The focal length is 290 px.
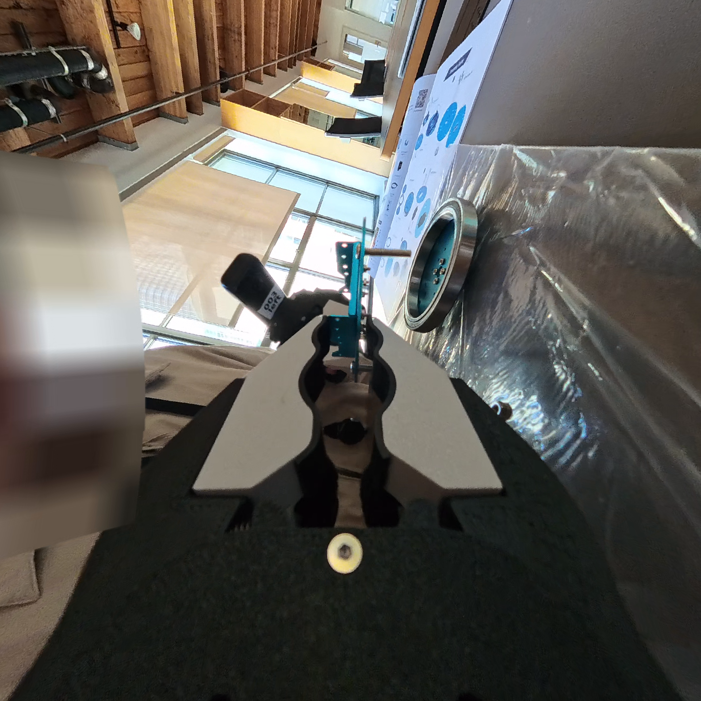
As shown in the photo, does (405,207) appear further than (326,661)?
Yes

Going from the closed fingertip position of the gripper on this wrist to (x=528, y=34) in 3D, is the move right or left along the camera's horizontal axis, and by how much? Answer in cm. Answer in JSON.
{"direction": "right", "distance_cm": 10.9}

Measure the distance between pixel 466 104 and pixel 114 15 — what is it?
4653 mm

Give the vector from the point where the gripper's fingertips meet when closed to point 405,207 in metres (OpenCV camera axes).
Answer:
(0.077, -0.184, 0.257)

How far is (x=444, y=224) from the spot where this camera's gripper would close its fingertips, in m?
0.129

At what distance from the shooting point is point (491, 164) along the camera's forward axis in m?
0.188

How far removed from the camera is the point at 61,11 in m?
2.395

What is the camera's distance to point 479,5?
286 mm

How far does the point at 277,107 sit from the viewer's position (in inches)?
182.37

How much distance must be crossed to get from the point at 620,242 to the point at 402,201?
15.29 inches

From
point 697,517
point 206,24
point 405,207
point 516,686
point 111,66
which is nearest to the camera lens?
point 516,686

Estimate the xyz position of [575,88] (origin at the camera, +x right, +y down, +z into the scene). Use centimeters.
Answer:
(9.7, -11.2, 12.6)

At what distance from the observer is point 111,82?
8.397 ft

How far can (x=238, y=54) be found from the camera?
4.905 meters

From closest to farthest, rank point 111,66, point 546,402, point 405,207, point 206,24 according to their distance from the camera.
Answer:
point 546,402
point 405,207
point 111,66
point 206,24

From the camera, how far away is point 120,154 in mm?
3015

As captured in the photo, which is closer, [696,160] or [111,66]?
[696,160]

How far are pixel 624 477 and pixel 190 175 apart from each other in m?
4.143

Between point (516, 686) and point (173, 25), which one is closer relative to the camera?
point (516, 686)

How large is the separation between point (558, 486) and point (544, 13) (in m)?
0.249

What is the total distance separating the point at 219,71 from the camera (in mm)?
4851

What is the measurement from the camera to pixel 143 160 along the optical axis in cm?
309.1

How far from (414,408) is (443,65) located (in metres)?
0.466

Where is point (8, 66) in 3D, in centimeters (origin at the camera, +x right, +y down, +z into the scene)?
(-209.3, -173.8, 179.8)

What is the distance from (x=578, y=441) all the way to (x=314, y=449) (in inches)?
3.13

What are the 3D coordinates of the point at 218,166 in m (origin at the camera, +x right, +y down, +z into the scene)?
(-1.794, -2.511, 4.010)

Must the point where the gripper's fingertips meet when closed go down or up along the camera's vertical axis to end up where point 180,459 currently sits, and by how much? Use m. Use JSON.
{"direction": "down", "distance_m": 0.041}
